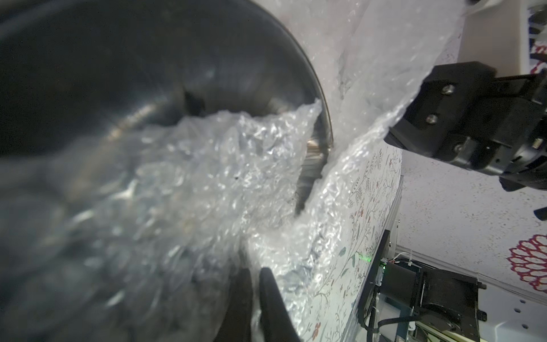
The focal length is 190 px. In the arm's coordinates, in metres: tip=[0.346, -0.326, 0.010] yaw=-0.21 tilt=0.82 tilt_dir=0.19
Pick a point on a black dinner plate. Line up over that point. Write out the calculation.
Black dinner plate: pixel (132, 67)
Spot straight below the gripper: (258, 273)
Gap right in the image: about -0.044 m
Gap up in the image: about 0.084 m
Image right, in the arm's axes = (cos(yaw), sin(yaw)) = (cos(-0.21), sin(-0.21)) = (0.978, -0.208)
Image up, in the arm's axes = (-sin(yaw), cos(yaw)) = (0.208, 0.978)
Move = gap right * image right + gap up * image up = -0.044 * (0.978, -0.208) + 0.084 * (0.208, 0.978) = (-0.026, 0.091) m
Target = tip + move = (0.346, -0.326) + (-0.026, 0.091) = (0.320, -0.235) m
Distance to move = sqrt((-0.026)^2 + 0.091^2) = 0.095 m
Lined up to begin with (within 0.02 m)? 0.095 >= 0.02, so no
